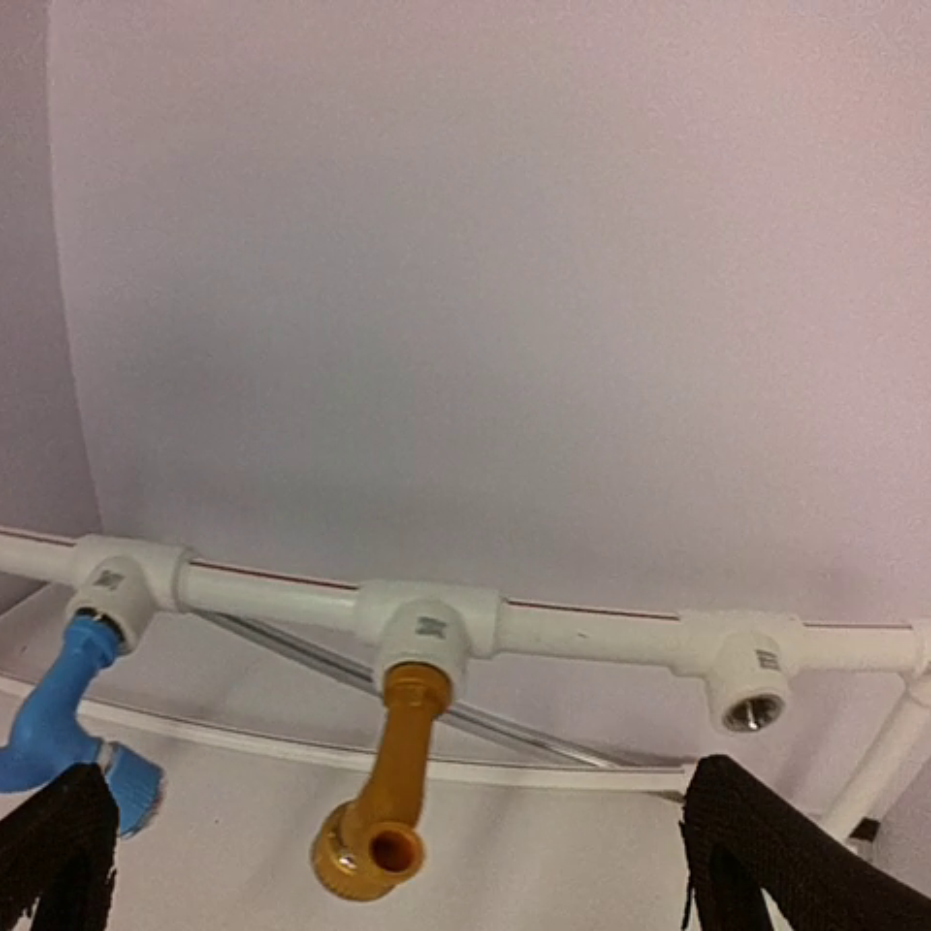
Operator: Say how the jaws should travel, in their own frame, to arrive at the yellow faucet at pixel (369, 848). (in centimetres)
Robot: You'd move 1.2 centimetres left, 10.0 centimetres down and 5.1 centimetres forward.
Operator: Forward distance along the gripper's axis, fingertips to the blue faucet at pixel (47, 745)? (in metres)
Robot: 0.084 metres.
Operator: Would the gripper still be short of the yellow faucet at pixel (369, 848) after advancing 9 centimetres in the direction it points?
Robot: no
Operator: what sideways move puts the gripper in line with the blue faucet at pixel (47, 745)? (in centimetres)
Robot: Just about 13.6 centimetres left.
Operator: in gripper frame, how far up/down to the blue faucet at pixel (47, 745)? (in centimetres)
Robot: The gripper's vertical error to the blue faucet at pixel (47, 745), expressed in its own frame, is 10.2 centimetres down.
